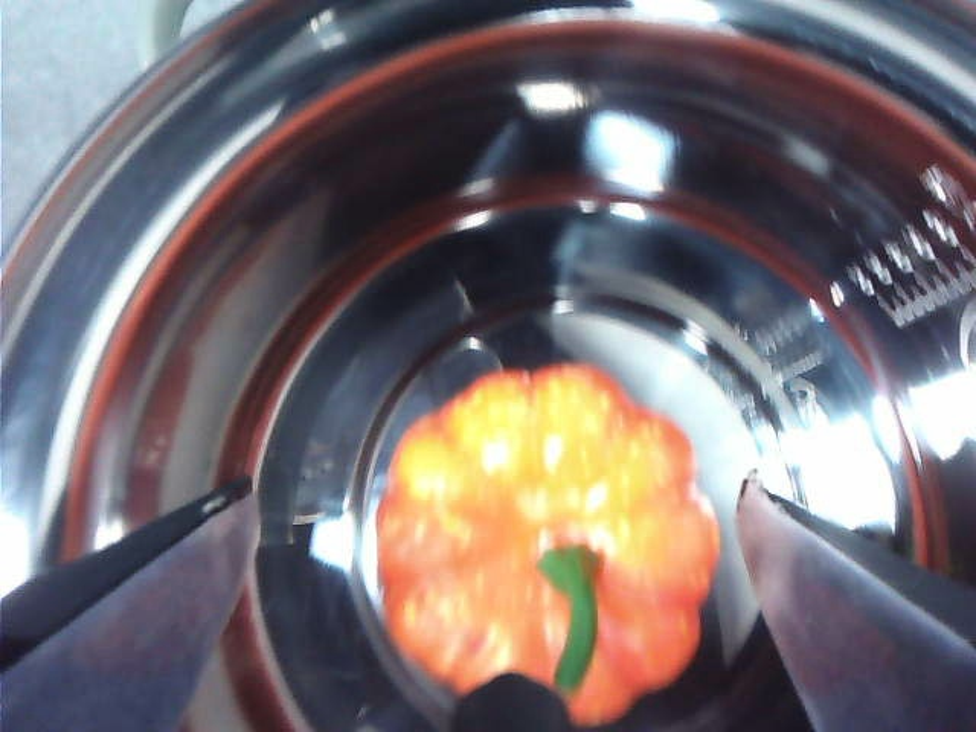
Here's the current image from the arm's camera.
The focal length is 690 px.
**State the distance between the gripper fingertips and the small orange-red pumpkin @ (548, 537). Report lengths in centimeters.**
1.3 centimeters

